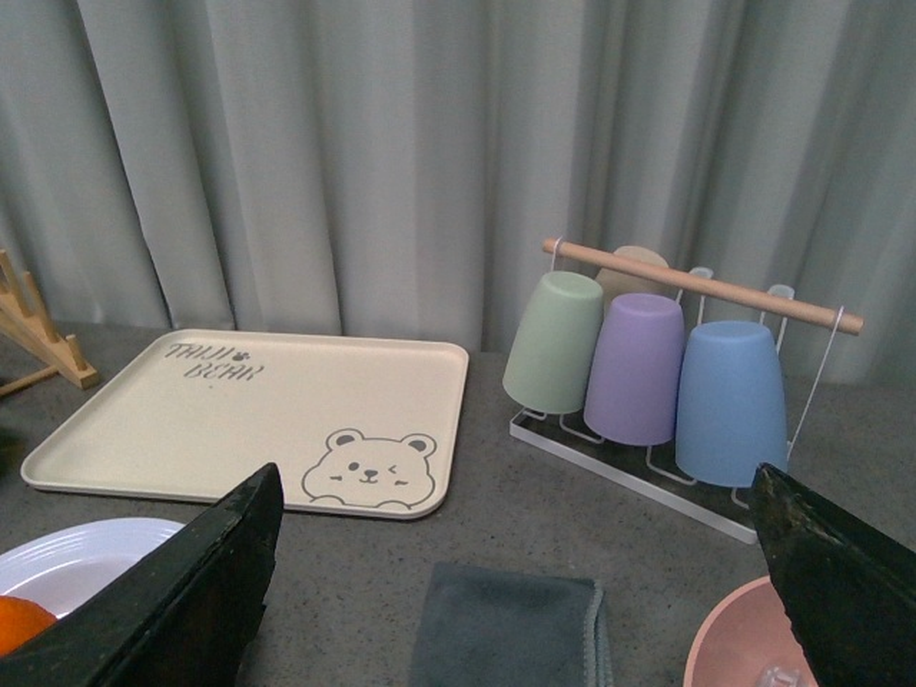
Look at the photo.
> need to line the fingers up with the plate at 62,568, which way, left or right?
left
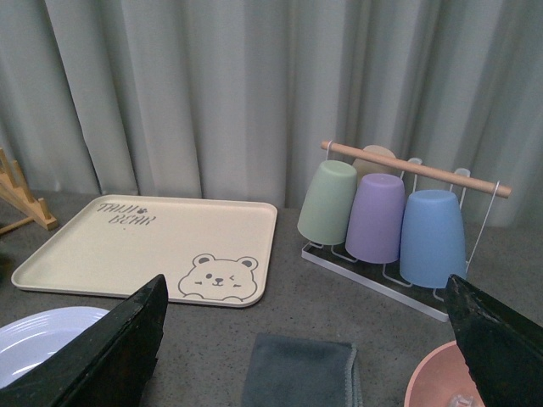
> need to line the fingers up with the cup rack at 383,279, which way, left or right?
right
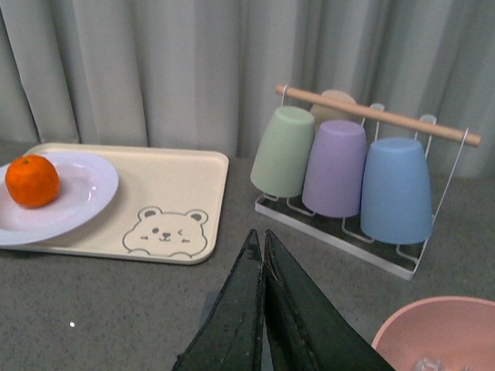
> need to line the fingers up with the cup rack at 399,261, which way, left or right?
right
